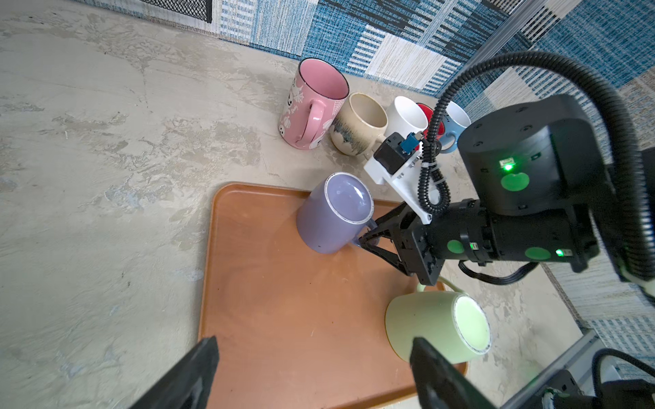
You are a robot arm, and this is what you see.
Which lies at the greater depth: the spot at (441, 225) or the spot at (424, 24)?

the spot at (424, 24)

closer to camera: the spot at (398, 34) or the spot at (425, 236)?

the spot at (425, 236)

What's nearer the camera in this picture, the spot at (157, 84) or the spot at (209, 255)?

the spot at (209, 255)

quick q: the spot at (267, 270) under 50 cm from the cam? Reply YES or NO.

YES

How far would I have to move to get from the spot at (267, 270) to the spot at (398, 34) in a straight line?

66.0 cm

